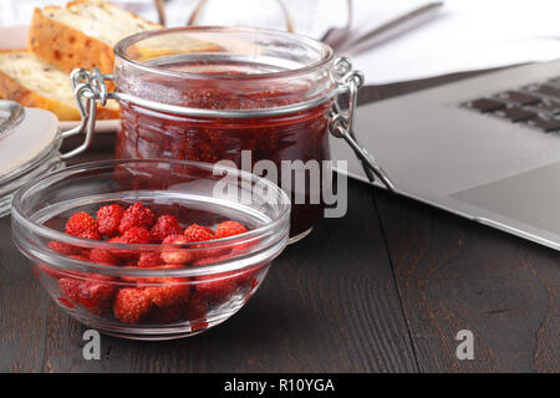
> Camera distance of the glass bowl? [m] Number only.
0.45
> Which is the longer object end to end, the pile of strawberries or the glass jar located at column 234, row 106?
glass jar
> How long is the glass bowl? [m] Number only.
0.10
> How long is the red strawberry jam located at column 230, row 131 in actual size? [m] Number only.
0.09
